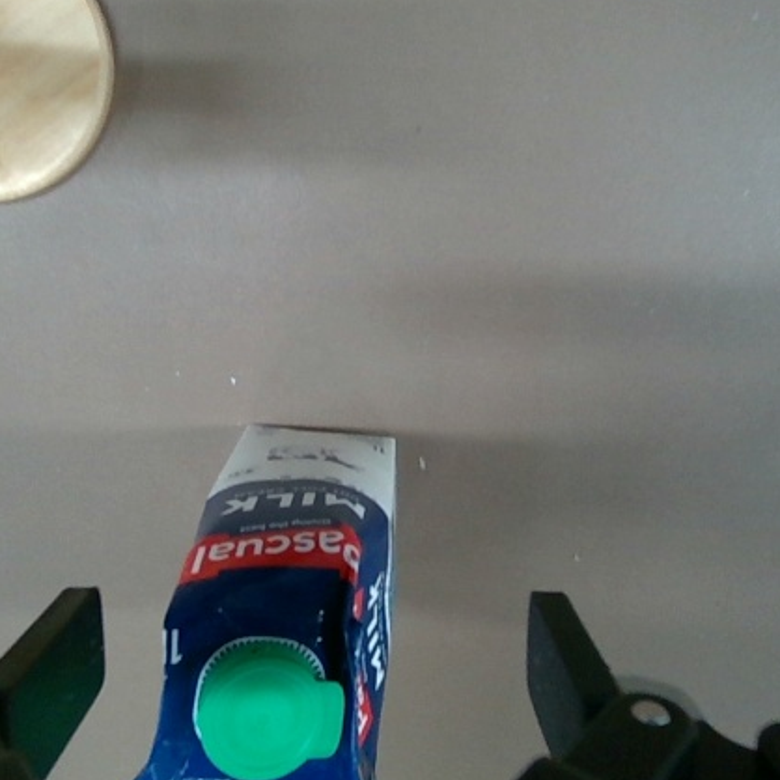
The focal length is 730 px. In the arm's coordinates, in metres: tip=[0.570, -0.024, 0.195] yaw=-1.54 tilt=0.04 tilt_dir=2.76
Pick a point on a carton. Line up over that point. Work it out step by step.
Carton: pixel (278, 650)
Spot straight below the gripper: (321, 595)
Error right in the picture ≈ -0.009 m
Error up in the picture ≈ -0.008 m
Picture right, in the arm's axes = (cos(yaw), sin(yaw)) = (cos(-1.54), sin(-1.54)) = (0.031, -1.000)
Picture up, in the arm's axes = (-sin(yaw), cos(yaw)) = (1.000, 0.031)
Move = error right × picture right + error up × picture up = -0.009 × (0.031, -1.000) + (-0.008) × (1.000, 0.031) = (-0.008, 0.009) m
Target = tip + move = (0.570, -0.024) + (-0.008, 0.009) = (0.562, -0.015) m
Length of the move = √((-0.008)² + 0.009²) = 0.012 m
Already lined up (within 0.02 m)? 0.012 < 0.02, so yes
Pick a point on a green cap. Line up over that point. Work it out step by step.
Green cap: pixel (256, 721)
Spot straight below the gripper: (321, 595)
Error right in the picture ≈ -0.015 m
Error up in the picture ≈ -0.024 m
Picture right, in the arm's axes = (cos(yaw), sin(yaw)) = (cos(-1.54), sin(-1.54)) = (0.031, -1.000)
Picture up, in the arm's axes = (-sin(yaw), cos(yaw)) = (1.000, 0.031)
Move = error right × picture right + error up × picture up = -0.015 × (0.031, -1.000) + (-0.024) × (1.000, 0.031) = (-0.024, 0.014) m
Target = tip + move = (0.570, -0.024) + (-0.024, 0.014) = (0.546, -0.010) m
Length of the move = √((-0.024)² + 0.014²) = 0.028 m
Already lined up (within 0.02 m)? 0.028 ≥ 0.02, so no
